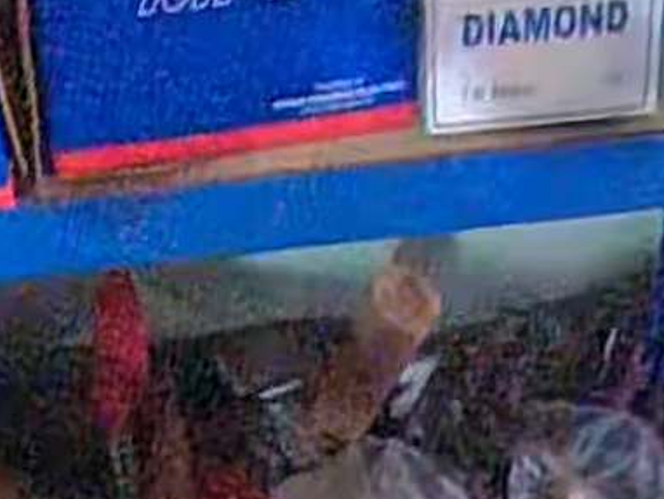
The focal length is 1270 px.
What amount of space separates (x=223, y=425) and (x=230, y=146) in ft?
1.364

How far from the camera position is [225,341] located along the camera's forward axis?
873 millimetres

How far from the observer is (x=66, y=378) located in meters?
0.849

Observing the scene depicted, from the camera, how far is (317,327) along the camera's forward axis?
2.811 ft

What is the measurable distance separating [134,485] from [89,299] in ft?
0.438

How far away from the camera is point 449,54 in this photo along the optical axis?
1.537ft

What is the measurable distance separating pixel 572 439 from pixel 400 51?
0.492 metres

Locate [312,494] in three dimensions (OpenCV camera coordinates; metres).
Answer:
(-0.014, 0.155, 0.822)

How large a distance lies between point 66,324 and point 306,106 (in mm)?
394

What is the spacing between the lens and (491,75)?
473 mm

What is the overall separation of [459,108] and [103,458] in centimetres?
47.5

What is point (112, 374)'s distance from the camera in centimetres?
86.8

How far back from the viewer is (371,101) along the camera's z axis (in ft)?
1.574

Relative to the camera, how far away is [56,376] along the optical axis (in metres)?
0.844

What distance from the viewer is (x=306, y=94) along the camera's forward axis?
1.547 ft

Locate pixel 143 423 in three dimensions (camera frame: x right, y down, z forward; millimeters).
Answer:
(-128, 118, 864)

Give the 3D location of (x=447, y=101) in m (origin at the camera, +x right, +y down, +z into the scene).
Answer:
(0.043, -0.055, 0.480)

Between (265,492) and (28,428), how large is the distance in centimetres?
16.9
